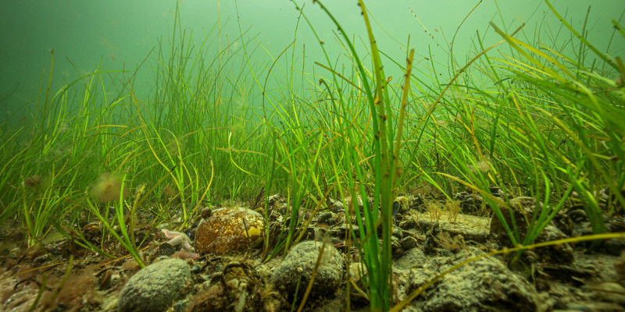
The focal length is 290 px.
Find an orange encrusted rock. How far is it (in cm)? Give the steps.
Pixel: (229, 231)
Opposite edges: (195, 240), (262, 222)
Size in pixels = sqrt((262 - 195)^2 + (240 - 222)^2) = 69 px
Physical size: about 12.5 cm
Depth = focal length * physical size / size in pixels = 290 * 12.5 / 69 = 52.5 cm
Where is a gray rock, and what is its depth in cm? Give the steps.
Pixel: (305, 268)
Opposite edges: (271, 278), (344, 263)
Size in pixels = sqrt((344 - 271)^2 + (278 - 263)^2) = 75 px
Physical size: about 9.2 cm
Depth = focal length * physical size / size in pixels = 290 * 9.2 / 75 = 35.6 cm
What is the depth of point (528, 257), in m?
0.310
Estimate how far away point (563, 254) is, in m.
0.303
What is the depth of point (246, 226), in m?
0.514
